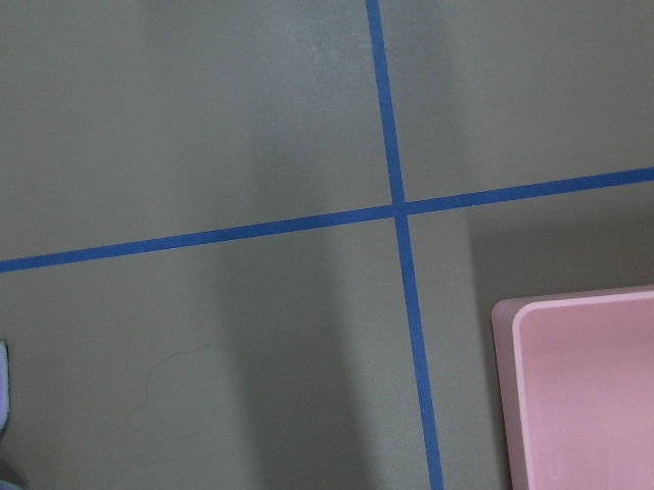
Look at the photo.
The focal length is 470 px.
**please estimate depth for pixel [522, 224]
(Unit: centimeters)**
36.4

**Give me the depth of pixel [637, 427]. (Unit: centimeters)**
34.8

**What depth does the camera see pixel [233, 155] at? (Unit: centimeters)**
39.3

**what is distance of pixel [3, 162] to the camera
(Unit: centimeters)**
41.9

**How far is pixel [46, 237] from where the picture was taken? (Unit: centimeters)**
41.2

